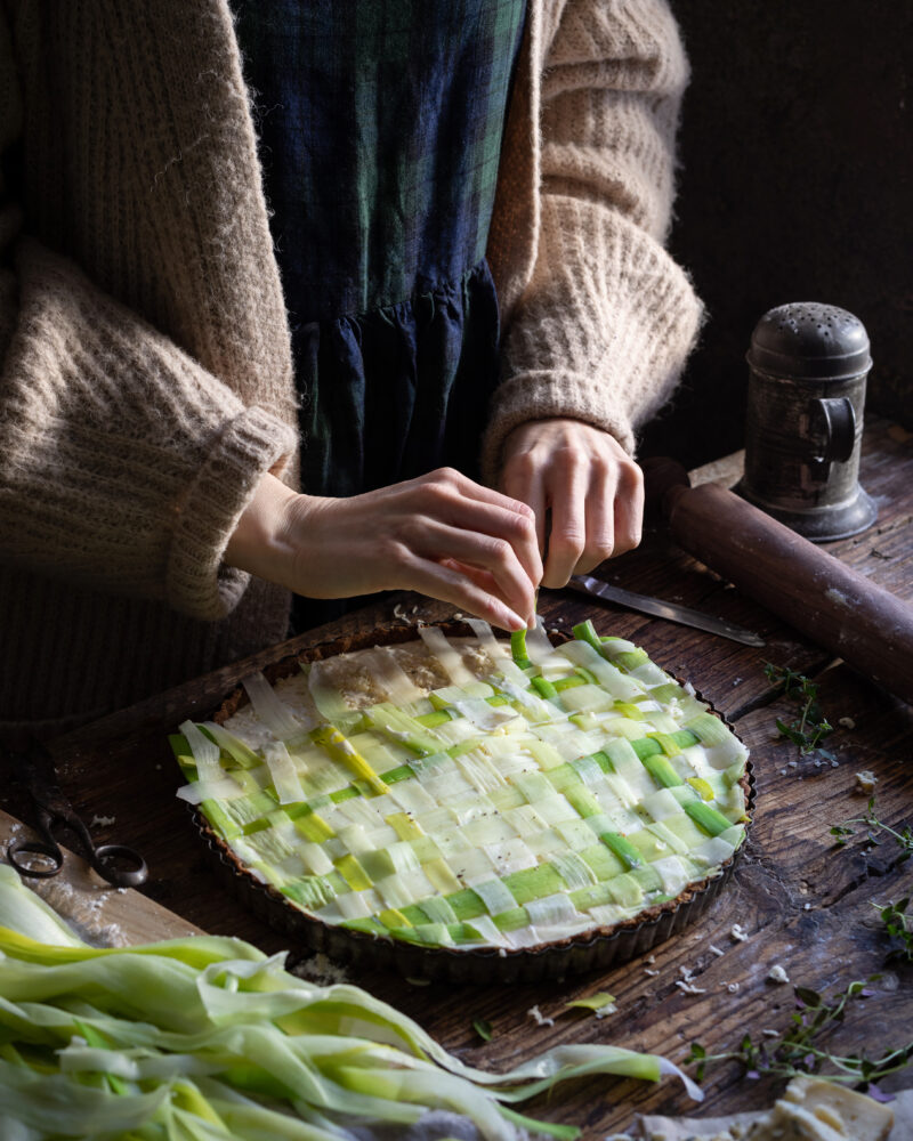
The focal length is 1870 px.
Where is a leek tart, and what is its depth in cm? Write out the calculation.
Position in the image: (473, 790)
Edge pixels: (180, 790), (746, 799)
Span in the image = √((746 − 180)² + (799 − 790)²) = 566 px
Actual span ≈ 24.7 cm
Distance from the camera = focal length × actual span / span in the image = 1870 × 24.7 / 566 = 81.6 cm
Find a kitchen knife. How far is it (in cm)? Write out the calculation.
Position in the image: (663, 611)
Edge pixels: (570, 581), (764, 642)
Span in the image = √((764 − 570)² + (642 − 581)²) = 203 px
Actual span ≈ 10.4 cm
Distance from the camera = focal length × actual span / span in the image = 1870 × 10.4 / 203 = 95.8 cm
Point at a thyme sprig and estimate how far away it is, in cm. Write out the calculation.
Position in the image: (807, 711)
Edge pixels: (781, 665), (829, 760)
Span in the image = √((829 − 781)² + (760 − 665)²) = 106 px
Actual span ≈ 5.0 cm
Distance from the camera = focal length × actual span / span in the image = 1870 × 5.0 / 106 = 88.2 cm
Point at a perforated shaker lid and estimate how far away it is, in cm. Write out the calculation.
Position in the image: (809, 342)
Edge pixels: (751, 339), (867, 346)
Span in the image = √((867 − 751)² + (346 − 339)²) = 116 px
Actual span ≈ 6.3 cm
Distance from the camera = focal length × actual span / span in the image = 1870 × 6.3 / 116 = 101.6 cm
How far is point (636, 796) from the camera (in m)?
0.82
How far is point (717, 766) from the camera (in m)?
0.84
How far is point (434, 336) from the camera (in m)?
0.97
